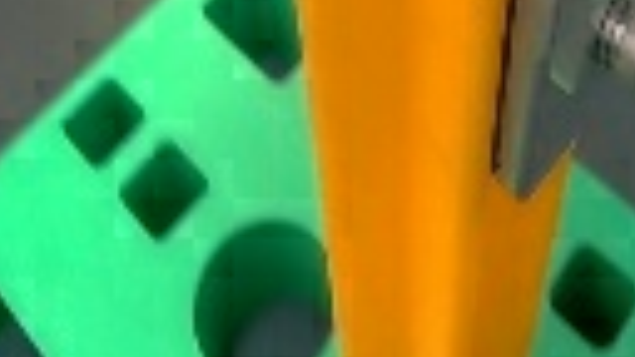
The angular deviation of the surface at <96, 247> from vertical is 90 deg.
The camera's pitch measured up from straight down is 35 deg.
